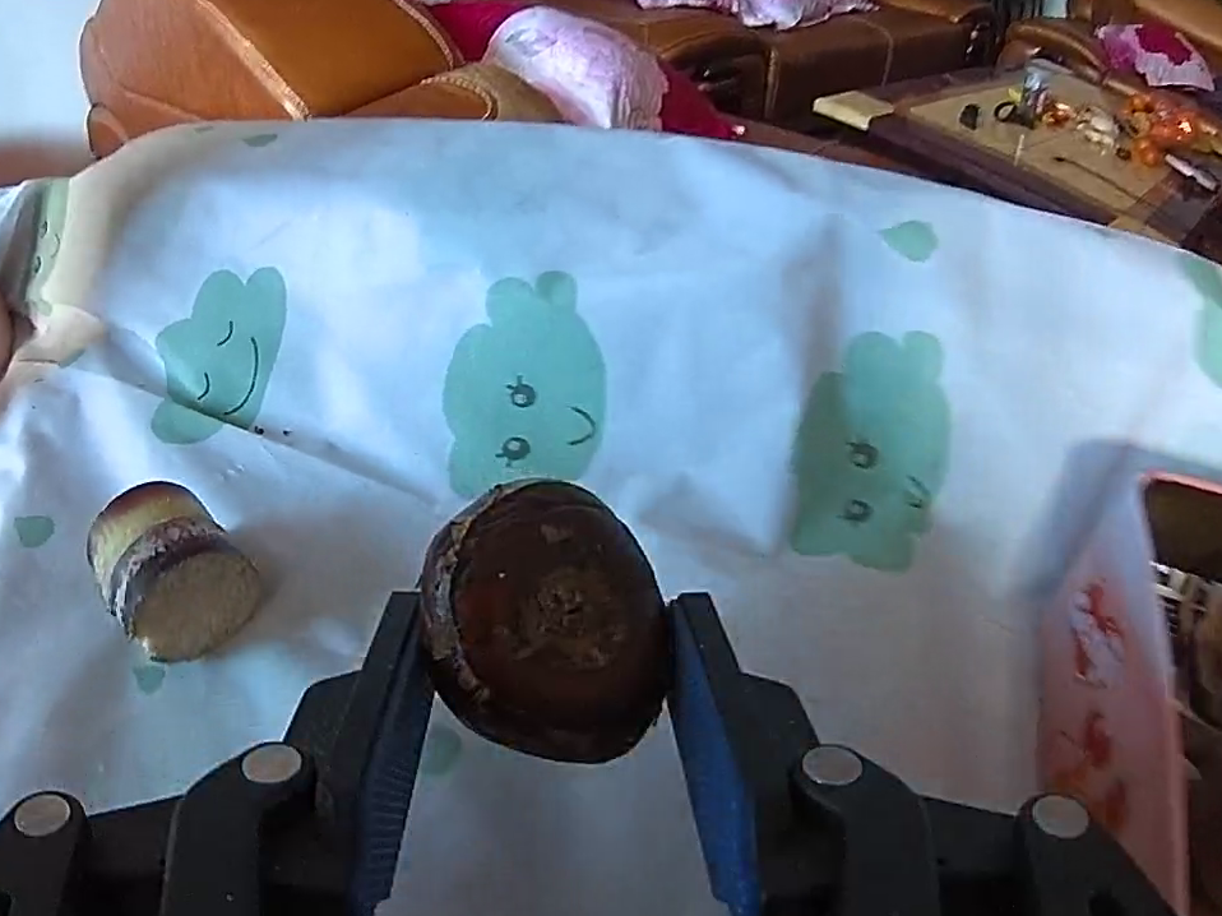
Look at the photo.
Side to side, the width of the dark fruit at (545,630) is about 35 millimetres.
